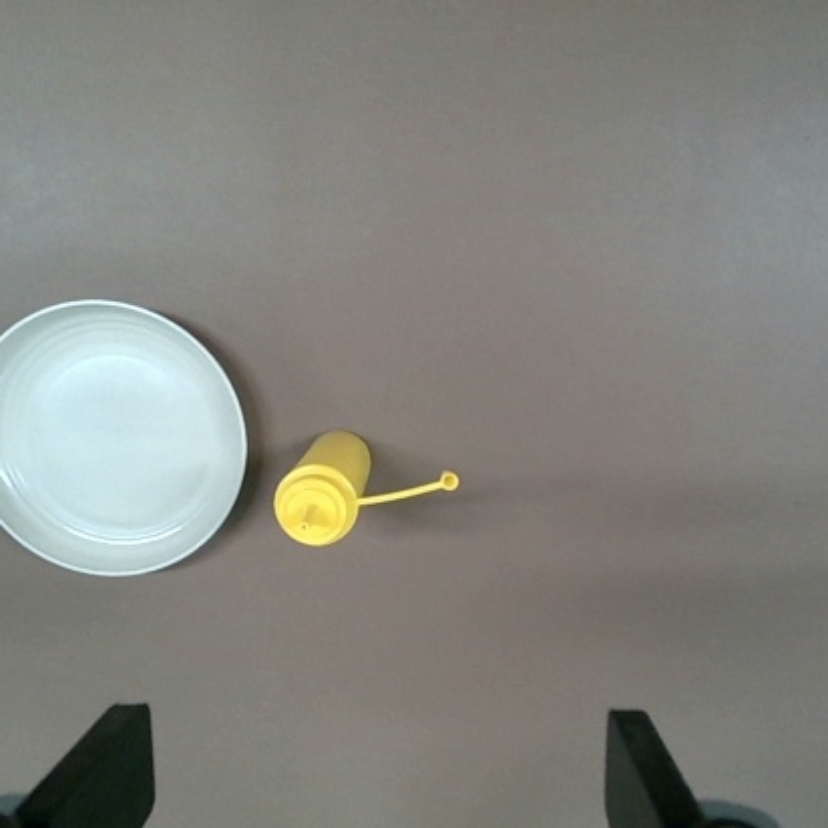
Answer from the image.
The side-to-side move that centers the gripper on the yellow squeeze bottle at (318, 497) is 0.05 m to the left.
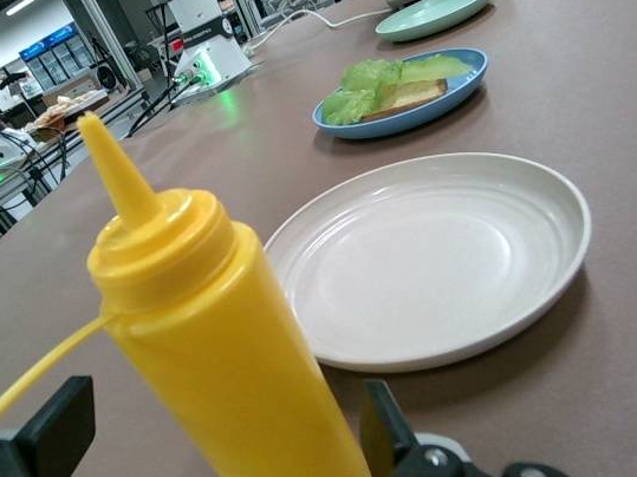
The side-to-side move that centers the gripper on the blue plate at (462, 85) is 0.21 m to the right.
